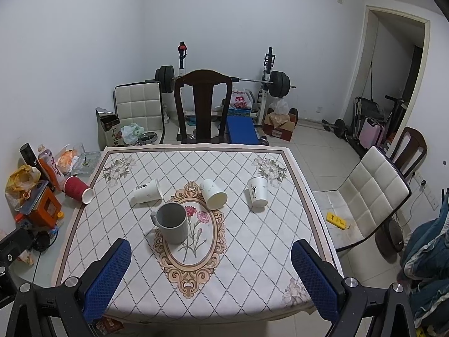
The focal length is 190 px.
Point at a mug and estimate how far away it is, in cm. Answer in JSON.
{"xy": [169, 217], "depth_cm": 52.4}
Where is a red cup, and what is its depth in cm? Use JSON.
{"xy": [75, 188], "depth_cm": 58.5}
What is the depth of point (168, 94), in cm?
213.8
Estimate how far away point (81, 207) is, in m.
0.606
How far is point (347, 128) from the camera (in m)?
2.429
